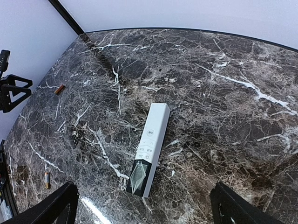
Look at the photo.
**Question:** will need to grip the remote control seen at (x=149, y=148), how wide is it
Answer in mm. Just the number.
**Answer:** 36

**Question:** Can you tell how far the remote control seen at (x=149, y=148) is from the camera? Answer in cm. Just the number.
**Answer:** 23.3

